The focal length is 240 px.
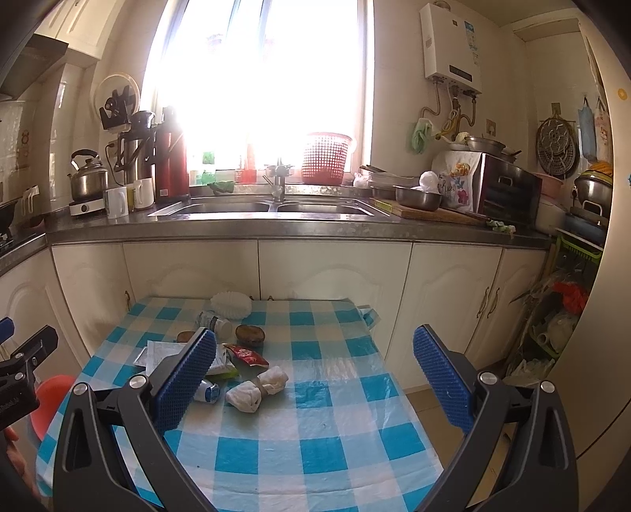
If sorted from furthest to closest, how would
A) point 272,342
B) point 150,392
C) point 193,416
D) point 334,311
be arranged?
point 334,311, point 272,342, point 193,416, point 150,392

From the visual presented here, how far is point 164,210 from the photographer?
68.0 centimetres

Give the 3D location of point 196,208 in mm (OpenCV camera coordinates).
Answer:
(-465, -201, 838)

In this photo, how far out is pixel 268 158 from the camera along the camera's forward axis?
3.466ft

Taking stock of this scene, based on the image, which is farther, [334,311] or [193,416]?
[334,311]

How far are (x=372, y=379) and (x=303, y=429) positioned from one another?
156 millimetres

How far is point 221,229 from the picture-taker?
52.8cm

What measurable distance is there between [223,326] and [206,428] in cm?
22.0

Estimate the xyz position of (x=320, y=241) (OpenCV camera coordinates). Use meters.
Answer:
(0.009, -0.047, 0.592)

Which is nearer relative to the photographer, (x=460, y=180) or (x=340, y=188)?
(x=460, y=180)

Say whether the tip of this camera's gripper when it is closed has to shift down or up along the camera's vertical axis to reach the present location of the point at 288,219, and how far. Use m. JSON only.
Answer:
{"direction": "up", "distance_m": 0.129}

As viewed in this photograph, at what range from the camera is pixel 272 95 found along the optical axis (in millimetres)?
989

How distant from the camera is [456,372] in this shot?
2.94 inches

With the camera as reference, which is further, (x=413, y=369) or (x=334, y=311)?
(x=413, y=369)

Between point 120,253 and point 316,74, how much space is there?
1.172 m

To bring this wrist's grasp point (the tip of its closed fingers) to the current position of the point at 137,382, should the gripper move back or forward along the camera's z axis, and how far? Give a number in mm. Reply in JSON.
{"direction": "back", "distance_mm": 68}

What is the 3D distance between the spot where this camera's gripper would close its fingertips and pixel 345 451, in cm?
24.8

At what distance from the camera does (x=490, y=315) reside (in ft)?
2.568

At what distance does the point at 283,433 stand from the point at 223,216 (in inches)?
18.52

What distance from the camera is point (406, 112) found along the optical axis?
0.948 metres

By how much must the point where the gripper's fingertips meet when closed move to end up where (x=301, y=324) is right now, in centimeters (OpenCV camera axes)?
(-3.8, 10.6, 40.6)

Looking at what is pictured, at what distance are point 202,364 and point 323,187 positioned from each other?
0.999 metres

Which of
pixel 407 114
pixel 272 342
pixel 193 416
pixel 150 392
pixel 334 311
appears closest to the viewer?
pixel 150 392

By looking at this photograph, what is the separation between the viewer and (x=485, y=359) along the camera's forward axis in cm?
90.8

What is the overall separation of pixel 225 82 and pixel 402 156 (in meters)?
0.965

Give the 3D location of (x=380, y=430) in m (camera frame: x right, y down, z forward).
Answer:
(0.091, 0.243, 0.278)

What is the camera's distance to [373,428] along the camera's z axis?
28.3cm
